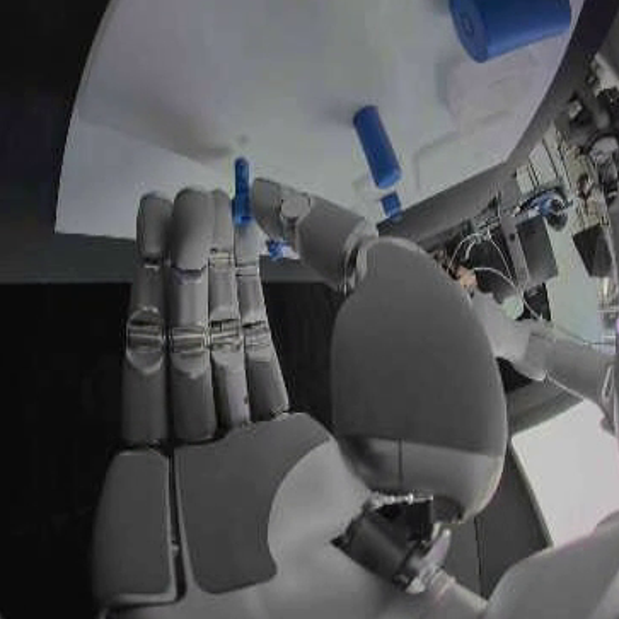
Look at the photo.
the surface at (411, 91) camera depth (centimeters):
11.4
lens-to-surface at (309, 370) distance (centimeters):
107.0
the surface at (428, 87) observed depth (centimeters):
11.3
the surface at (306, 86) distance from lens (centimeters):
9.6
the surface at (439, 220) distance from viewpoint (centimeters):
50.5
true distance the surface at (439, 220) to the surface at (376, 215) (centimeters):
30.1
